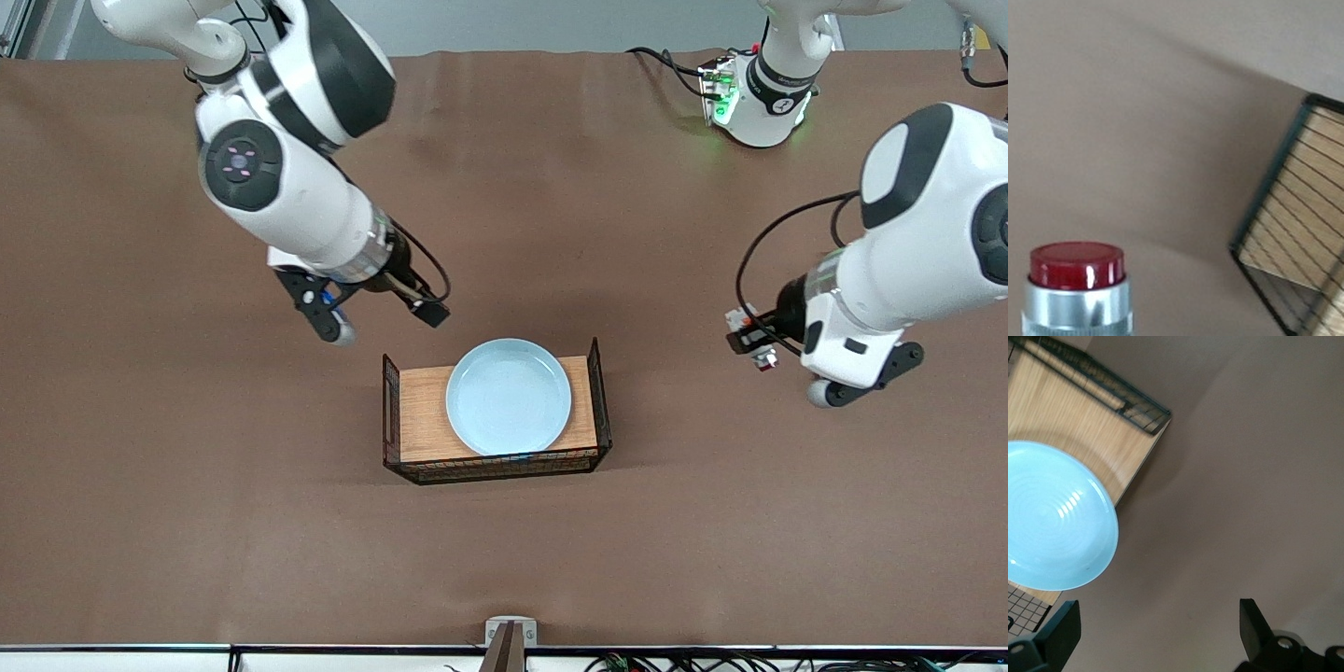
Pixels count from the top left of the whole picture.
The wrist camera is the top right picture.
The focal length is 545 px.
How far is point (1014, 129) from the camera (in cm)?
45.2
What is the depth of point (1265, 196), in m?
0.476
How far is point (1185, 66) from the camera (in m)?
0.443
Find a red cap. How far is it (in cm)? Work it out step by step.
Position in the image: (1078, 269)
Edge pixels: (1031, 266), (1123, 266)
Span in pixels = 1123 - 1031 = 92 px
Actual span ~ 2.2 cm
Depth = focal length * actual span / span in pixels = 545 * 2.2 / 92 = 13.0 cm
